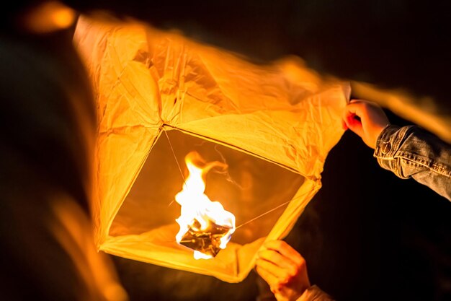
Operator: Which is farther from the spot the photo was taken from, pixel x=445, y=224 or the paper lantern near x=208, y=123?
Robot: pixel x=445, y=224
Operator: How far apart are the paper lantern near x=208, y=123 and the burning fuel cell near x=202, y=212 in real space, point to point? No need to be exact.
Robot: around 163 millimetres
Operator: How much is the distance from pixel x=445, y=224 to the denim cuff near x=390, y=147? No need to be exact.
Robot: around 557 millimetres
